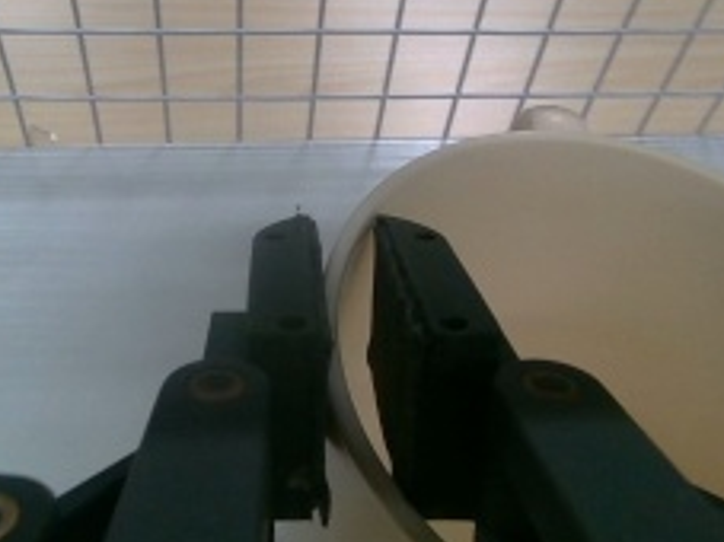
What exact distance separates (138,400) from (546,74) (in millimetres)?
232

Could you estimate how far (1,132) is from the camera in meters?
0.251

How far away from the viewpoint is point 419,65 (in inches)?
12.31

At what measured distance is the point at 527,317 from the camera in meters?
0.181

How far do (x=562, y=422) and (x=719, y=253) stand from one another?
11.3 cm

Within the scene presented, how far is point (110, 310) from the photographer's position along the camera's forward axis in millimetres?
196

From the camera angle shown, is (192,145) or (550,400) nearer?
(550,400)

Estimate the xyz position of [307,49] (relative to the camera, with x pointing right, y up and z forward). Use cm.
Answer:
(-2.5, 10.1, 31.1)

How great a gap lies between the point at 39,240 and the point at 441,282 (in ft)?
0.532

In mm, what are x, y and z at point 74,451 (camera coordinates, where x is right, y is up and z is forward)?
(-72, -45, 169)

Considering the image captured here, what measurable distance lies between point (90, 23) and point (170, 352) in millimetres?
195

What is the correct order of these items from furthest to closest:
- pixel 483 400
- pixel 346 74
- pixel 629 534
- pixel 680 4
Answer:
pixel 680 4, pixel 346 74, pixel 483 400, pixel 629 534

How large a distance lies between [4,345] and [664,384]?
0.171m

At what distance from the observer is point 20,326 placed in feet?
0.617

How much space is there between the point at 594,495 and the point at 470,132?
0.231 metres

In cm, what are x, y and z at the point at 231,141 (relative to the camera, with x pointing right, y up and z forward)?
(-4.8, 4.7, 24.5)

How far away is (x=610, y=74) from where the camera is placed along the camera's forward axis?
12.68 inches

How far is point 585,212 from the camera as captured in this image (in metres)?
0.171

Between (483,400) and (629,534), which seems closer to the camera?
(629,534)

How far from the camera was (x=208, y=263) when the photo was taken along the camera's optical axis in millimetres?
211

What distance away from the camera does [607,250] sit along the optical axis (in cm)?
17.4

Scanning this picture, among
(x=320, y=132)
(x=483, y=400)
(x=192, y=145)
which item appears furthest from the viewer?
(x=320, y=132)

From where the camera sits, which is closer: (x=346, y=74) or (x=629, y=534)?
(x=629, y=534)
